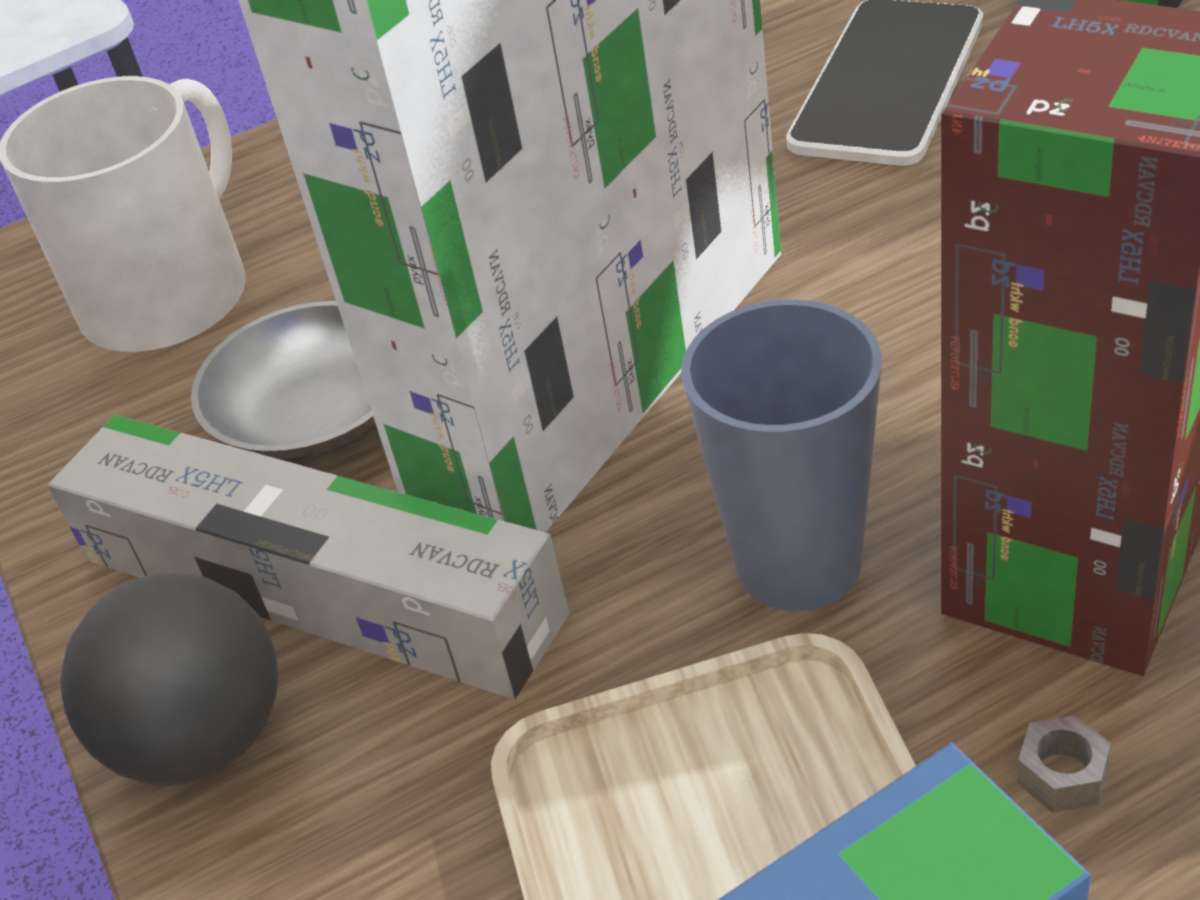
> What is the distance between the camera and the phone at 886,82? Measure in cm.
~82.2 centimetres
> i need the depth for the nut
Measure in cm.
~53.0 centimetres
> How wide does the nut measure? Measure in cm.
~2.6 centimetres
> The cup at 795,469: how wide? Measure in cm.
~5.8 centimetres
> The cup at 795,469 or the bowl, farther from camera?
the bowl
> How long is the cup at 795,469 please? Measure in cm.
~11.1 centimetres
